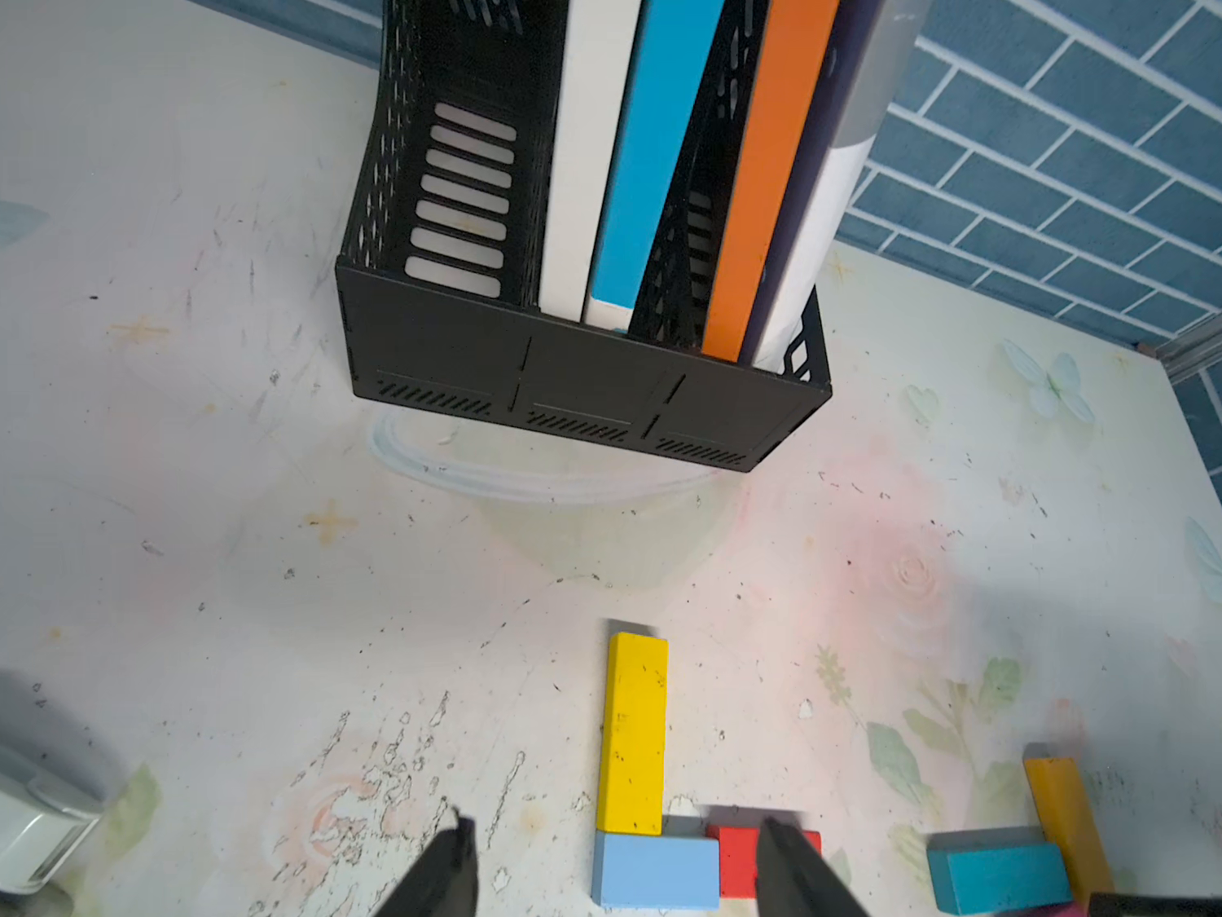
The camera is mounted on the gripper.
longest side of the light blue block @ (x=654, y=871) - 62 mm
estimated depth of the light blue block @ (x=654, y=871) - 257 mm
